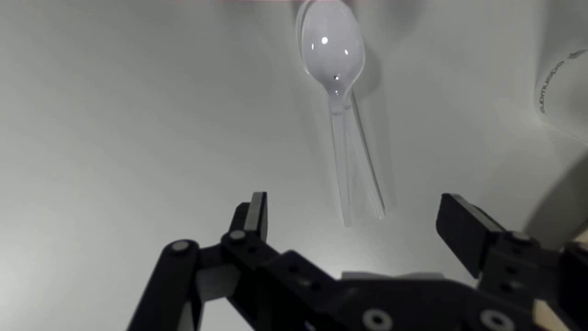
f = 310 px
- Between the surface at x=458, y=50 and the surface at x=210, y=151, which is nearer the lens?
= surface at x=458, y=50
- For this image, determine the depth of the surface at x=511, y=186. Use cm. Number only.
= 23.5
- how far away is the surface at x=174, y=164 from the camera in this shot
Use cm. Number only.
= 23.9
